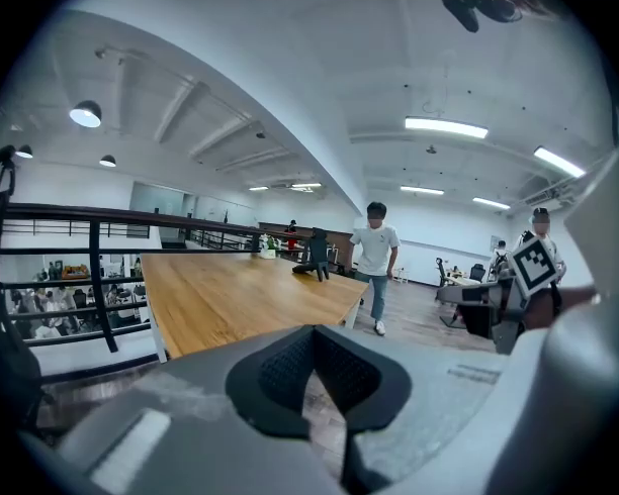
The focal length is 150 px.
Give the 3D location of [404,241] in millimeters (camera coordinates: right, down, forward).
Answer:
(3098, -178, 4567)

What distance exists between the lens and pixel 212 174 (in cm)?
547.1

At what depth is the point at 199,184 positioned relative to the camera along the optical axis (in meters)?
5.118

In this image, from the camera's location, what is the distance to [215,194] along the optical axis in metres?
5.589

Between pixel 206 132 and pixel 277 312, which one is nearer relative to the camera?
pixel 277 312

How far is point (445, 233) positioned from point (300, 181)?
523.9cm

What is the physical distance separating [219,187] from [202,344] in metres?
6.995

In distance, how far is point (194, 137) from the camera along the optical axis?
345.6 cm

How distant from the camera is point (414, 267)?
4429 millimetres

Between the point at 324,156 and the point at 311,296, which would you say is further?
the point at 324,156

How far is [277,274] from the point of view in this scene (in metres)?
0.816

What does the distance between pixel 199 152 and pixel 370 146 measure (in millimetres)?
5377

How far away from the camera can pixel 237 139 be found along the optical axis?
3.626 metres

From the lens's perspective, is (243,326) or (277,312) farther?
(277,312)

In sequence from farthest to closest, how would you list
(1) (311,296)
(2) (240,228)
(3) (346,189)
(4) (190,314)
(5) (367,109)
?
(3) (346,189) → (5) (367,109) → (2) (240,228) → (1) (311,296) → (4) (190,314)

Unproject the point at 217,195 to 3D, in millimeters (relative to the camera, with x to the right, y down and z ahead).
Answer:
(-3810, -2175, 5617)

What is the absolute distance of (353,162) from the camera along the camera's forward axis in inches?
130.93

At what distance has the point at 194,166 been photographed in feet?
15.480

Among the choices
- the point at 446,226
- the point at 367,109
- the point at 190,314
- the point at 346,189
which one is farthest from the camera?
the point at 446,226

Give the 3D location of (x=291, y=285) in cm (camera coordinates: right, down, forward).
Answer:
(-8.0, 17.2, 67.7)

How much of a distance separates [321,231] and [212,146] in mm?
4866

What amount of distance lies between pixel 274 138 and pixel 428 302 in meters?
5.507

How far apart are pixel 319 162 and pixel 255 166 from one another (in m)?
3.932
